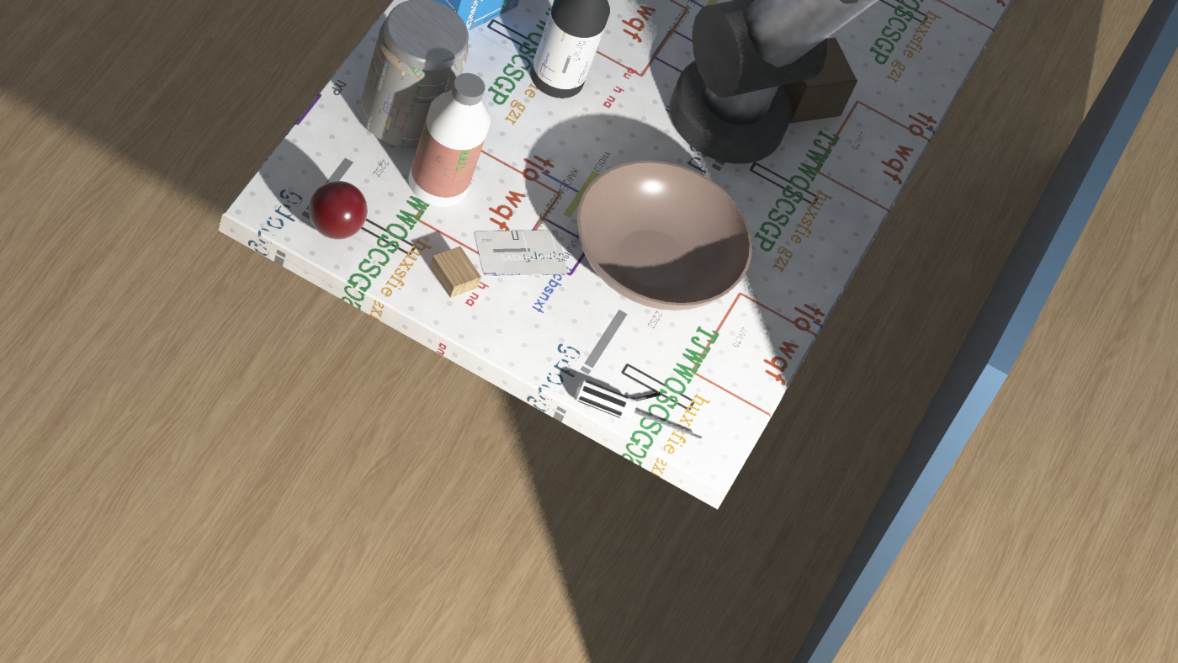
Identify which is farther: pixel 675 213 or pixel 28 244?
pixel 28 244

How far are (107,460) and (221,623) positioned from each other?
0.252m

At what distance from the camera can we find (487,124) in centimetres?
291.0

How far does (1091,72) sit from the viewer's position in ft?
14.201

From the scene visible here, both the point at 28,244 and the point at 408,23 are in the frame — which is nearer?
the point at 408,23

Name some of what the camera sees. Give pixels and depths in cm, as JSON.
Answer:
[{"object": "block", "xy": [455, 272], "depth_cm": 291.2}, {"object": "bowl", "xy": [663, 235], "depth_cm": 302.0}]

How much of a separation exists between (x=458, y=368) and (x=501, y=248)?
31.72 inches

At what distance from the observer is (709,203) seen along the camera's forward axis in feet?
9.921

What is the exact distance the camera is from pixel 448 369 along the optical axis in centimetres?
375.2

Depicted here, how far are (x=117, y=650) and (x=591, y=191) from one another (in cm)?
85.2

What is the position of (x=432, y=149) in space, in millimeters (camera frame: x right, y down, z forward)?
(-151, -176, 2918)

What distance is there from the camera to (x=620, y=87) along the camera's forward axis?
10.262ft

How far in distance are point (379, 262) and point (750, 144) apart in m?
0.420

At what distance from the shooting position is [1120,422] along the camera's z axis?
396.2 cm

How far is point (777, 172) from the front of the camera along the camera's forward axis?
3111 millimetres

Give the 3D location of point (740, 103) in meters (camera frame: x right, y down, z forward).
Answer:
(0.154, -0.232, 3.062)

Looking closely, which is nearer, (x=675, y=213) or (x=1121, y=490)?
(x=675, y=213)

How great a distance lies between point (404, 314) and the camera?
2.892m
